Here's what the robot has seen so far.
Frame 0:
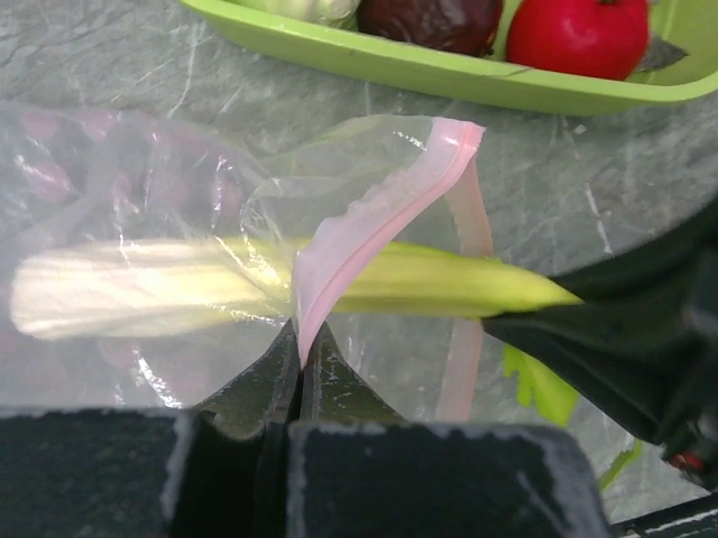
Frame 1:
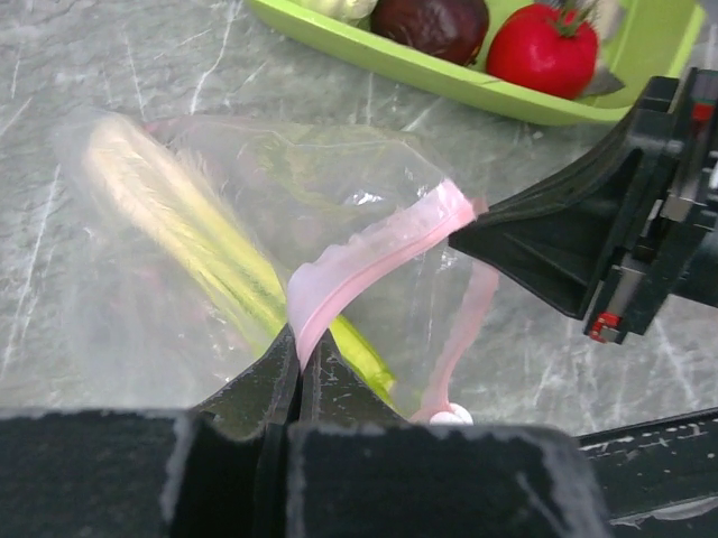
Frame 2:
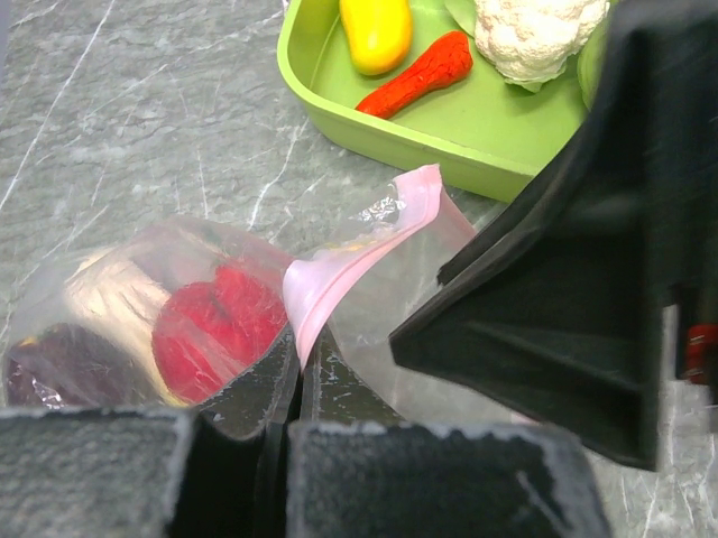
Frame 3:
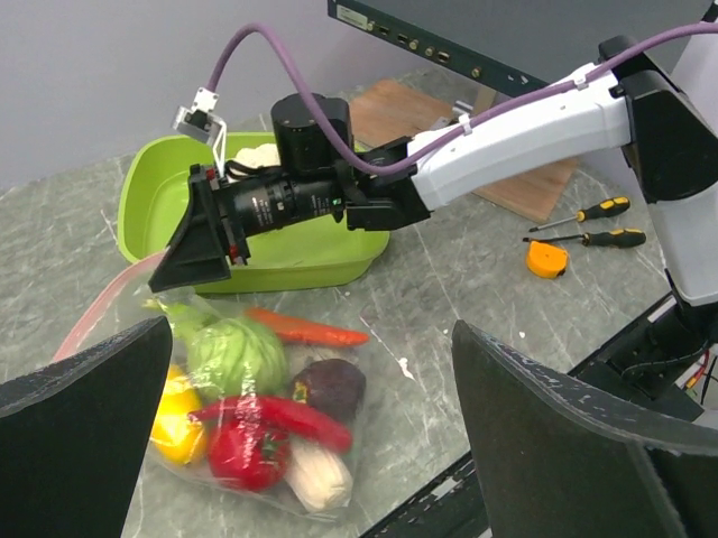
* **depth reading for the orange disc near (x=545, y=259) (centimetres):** 75.0
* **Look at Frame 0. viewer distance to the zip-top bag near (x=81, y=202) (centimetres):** 31.0
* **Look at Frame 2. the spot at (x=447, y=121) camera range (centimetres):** 44.0
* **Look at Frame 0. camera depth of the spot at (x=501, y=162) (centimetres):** 33.6
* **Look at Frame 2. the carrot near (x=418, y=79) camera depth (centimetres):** 42.8
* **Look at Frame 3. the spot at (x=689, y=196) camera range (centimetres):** 43.5
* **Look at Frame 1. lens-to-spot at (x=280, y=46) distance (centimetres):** 39.8
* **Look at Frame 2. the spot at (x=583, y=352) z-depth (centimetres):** 11.8
